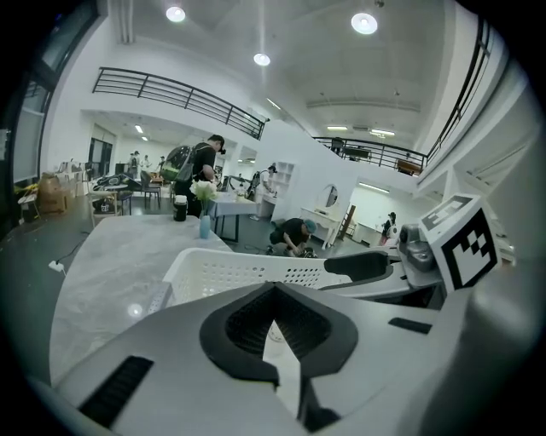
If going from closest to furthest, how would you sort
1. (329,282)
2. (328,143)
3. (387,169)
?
(329,282), (387,169), (328,143)

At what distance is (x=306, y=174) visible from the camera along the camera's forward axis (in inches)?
138.40

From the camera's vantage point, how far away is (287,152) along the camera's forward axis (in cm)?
383.2

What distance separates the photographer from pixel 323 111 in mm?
5149

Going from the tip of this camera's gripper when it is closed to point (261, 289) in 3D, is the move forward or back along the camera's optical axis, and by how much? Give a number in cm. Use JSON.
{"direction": "back", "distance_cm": 1.9}

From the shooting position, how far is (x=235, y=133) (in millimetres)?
4012

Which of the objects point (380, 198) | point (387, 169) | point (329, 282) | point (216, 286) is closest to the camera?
point (216, 286)

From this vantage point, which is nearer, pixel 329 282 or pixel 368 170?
pixel 329 282

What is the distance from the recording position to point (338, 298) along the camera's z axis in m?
0.071

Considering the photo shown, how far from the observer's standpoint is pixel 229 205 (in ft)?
5.005

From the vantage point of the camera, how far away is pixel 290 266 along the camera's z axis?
0.904 ft

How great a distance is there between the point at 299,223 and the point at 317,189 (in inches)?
68.27

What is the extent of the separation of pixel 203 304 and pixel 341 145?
578.8cm

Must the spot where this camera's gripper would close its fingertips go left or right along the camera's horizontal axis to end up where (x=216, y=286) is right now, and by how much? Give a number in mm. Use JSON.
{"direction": "left", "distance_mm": 123}

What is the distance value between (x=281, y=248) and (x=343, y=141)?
4.851 m

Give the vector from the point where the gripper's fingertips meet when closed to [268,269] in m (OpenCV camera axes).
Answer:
(-0.018, 0.050, 0.150)

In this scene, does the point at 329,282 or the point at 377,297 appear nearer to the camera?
the point at 377,297

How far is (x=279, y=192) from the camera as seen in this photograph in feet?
12.900

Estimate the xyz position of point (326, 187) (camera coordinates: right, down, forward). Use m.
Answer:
(1.415, -0.865, 3.221)

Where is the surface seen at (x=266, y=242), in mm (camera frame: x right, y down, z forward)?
(-126, 440, 2534)

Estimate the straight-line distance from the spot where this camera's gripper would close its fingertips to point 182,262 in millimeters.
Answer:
157

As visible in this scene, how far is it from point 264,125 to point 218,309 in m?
5.776

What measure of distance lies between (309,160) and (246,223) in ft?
8.219

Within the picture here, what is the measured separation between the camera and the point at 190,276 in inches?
7.69

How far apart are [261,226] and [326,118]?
22.443ft

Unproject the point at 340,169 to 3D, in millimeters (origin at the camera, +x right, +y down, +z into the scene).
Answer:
(1755, -1309, 2988)

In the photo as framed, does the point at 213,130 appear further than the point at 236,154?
No
